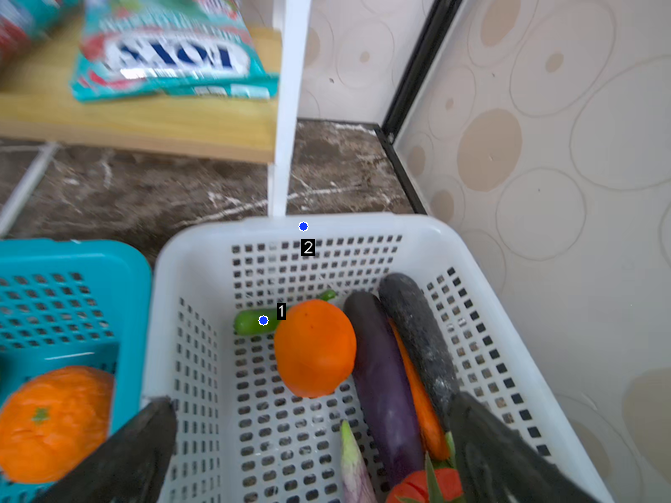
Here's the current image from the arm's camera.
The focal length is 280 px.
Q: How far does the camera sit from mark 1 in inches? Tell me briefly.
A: Estimated at 10.5 inches.
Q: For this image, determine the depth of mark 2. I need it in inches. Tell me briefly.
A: Close to 9.4 inches.
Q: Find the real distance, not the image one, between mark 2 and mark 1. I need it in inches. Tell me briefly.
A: Best guess: 3.8 inches.
